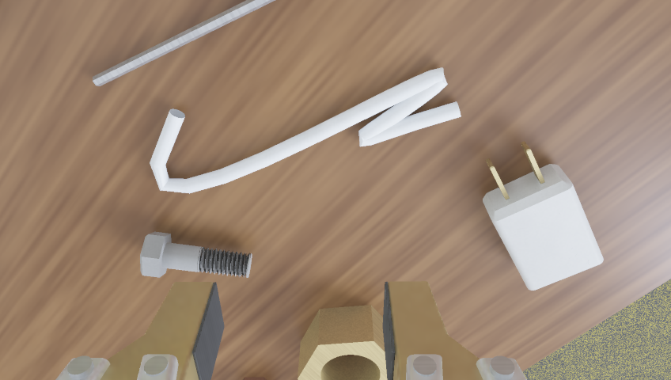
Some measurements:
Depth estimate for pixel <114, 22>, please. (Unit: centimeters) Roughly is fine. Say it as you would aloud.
sixteen centimetres

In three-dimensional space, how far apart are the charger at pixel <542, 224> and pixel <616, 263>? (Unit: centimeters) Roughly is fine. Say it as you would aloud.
six centimetres

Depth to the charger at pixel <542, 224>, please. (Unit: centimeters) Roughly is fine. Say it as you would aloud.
eighteen centimetres

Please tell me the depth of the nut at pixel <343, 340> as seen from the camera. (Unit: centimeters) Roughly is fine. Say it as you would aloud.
twenty centimetres

